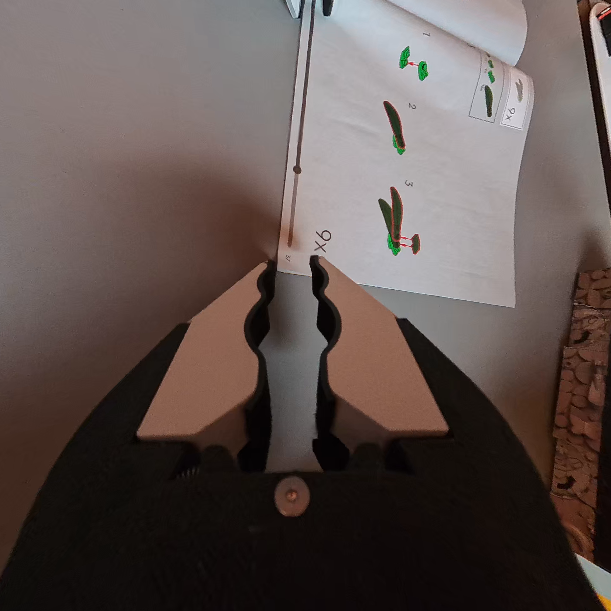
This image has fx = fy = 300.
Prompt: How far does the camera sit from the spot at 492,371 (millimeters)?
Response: About 205 millimeters.

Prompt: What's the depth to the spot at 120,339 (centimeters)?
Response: 13.0 centimeters, roughly.

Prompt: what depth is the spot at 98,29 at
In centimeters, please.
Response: 13.1 centimeters from the camera.

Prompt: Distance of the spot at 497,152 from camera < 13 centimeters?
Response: No

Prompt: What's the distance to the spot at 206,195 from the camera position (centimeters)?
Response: Somewhere near 14.6 centimeters.

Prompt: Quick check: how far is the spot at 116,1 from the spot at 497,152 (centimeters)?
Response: ~25.1 centimeters

